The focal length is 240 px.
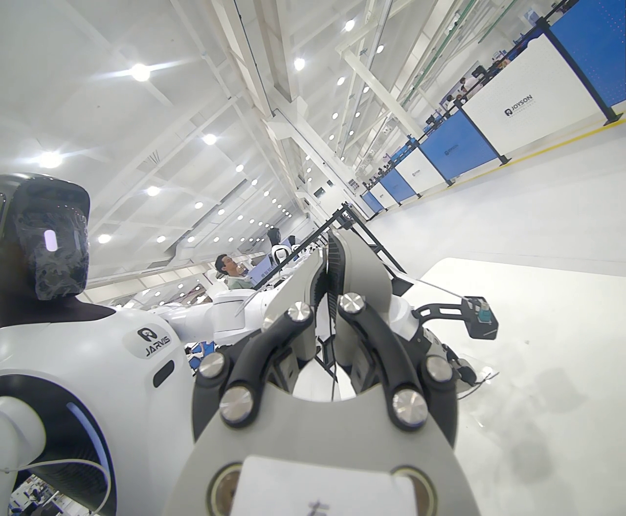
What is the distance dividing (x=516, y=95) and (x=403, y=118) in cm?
244.3

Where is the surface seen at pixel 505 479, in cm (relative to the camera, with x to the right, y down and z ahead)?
(24.1, 30.4, 27.4)

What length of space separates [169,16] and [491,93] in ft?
12.856

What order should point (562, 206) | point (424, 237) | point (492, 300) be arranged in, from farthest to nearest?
point (424, 237)
point (562, 206)
point (492, 300)

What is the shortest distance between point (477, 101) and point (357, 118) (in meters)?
3.663

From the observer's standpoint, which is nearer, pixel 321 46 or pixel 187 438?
pixel 187 438

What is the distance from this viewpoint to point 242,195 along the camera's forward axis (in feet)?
20.851

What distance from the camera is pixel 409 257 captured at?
3.343 metres

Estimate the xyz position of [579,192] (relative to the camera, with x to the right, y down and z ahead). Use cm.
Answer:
(206.2, -44.1, 174.4)

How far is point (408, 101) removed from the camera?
5.765m

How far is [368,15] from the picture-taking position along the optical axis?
12.840 feet

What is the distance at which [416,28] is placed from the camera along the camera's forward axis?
470.8 cm

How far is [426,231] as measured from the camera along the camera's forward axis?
3760 mm

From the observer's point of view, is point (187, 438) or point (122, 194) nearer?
point (187, 438)

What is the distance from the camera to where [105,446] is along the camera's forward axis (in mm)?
289

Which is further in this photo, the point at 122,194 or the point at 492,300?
the point at 122,194

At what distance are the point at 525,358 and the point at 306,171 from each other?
654.5cm

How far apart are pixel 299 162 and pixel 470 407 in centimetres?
669.8

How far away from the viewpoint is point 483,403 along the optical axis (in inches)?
15.17

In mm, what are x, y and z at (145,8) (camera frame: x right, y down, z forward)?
(-1799, -2449, 2068)

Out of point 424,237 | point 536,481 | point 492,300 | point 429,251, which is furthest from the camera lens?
point 424,237

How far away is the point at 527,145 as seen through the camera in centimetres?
325.3

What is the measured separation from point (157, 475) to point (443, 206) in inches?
181.49
